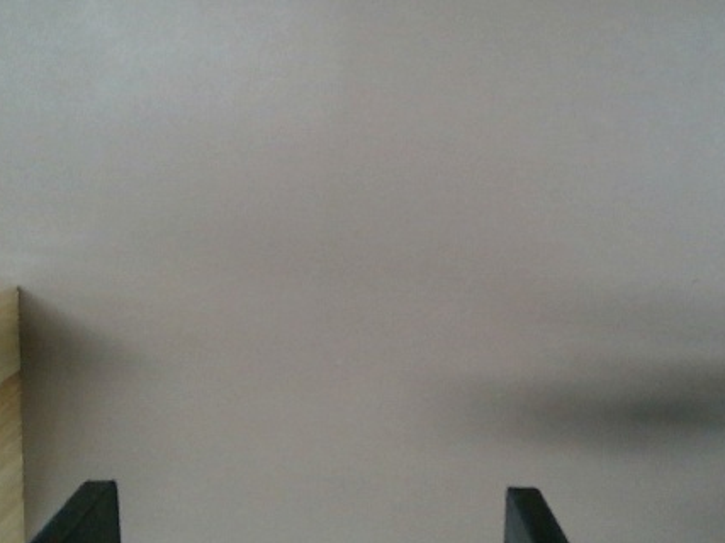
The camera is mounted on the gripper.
### What depth does the camera see the point at (5,503) at (millimeters)? A rough figure will do. Tell me briefly.
Depth: 562 mm.

### From this vantage point, how far off is the point at (279,465) (millimeters)? A rough figure will do. Tell me briefly.
Depth: 562 mm.

### Give the depth of the point at (226,168) relative to the camera. [millimeters] A rough figure will do. Tell me briefly.
Approximately 513 mm.

### Can you tell if the point at (320,104) is more than 600 mm away from the camera?
nope

### How far is the point at (7,163) from me, looking through this camera (millimeters)? A rough figure will do. Tell me briefly.
Its depth is about 526 mm.

### The point at (236,250) is less than 800 mm from camera, true?
yep

### Let me know the depth of the point at (696,139). [millimeters] A rough figure will do. Tell me briefly.
482 mm or so.

### So how far is the point at (236,250) from the point at (279,465) (millimeters)? A rough figure will do. Tell me briefly.
Roughly 188 mm.

